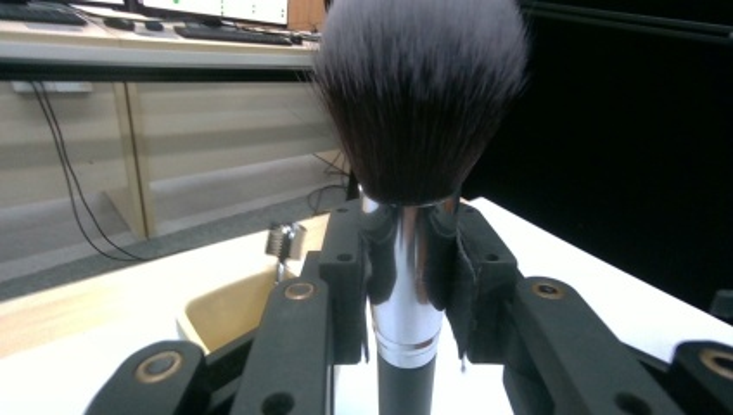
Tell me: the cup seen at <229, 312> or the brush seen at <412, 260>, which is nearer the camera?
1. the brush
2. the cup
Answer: 1
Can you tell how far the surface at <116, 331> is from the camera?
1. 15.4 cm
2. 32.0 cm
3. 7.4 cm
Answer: 2
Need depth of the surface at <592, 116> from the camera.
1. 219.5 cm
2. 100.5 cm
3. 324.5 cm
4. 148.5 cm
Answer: 2
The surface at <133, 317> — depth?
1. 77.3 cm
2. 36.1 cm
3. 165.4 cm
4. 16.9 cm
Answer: 2
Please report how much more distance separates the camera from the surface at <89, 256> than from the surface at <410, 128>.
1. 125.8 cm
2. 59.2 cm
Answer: 1
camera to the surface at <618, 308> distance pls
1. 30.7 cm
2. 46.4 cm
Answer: 2
